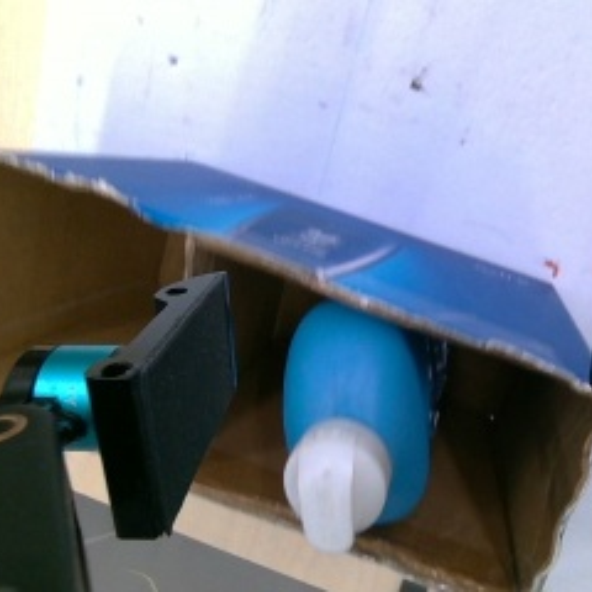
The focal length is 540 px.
**Question:** Give the pixel coordinates of an open blue cardboard box. Don't guess: give "N/A" if it isn't shown.
**Answer:** column 252, row 235

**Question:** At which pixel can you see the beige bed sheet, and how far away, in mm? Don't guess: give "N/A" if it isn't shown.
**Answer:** N/A

**Question:** Check whether the camera can see a blue bottle.
**Answer:** yes

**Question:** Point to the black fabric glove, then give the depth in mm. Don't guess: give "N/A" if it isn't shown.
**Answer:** N/A

**Question:** What would you say the width of the white cap is? (Unit: mm) Tell me briefly. Don't guess: give "N/A" if it isn't shown.
**Answer:** Looks like 33 mm.

